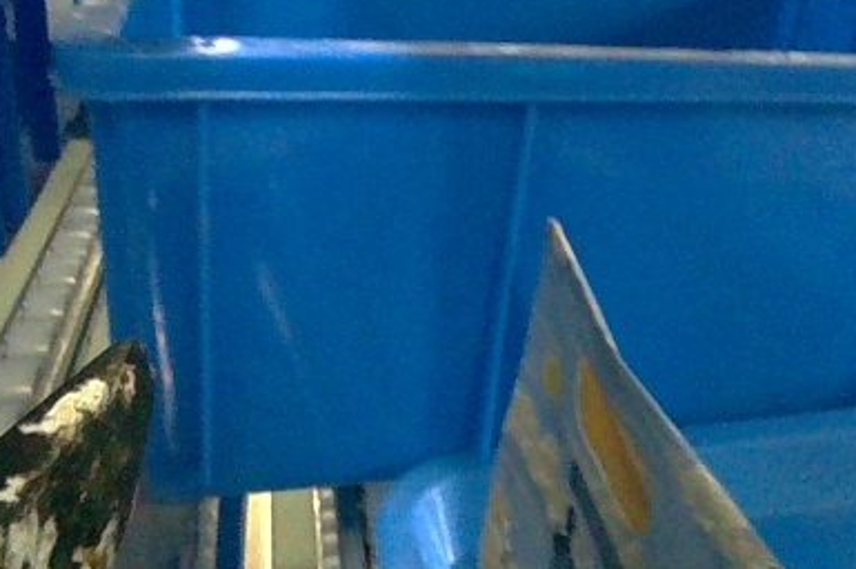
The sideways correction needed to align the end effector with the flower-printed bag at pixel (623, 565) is 2.6cm to the right.
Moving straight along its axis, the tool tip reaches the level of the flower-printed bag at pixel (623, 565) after 4.1cm.
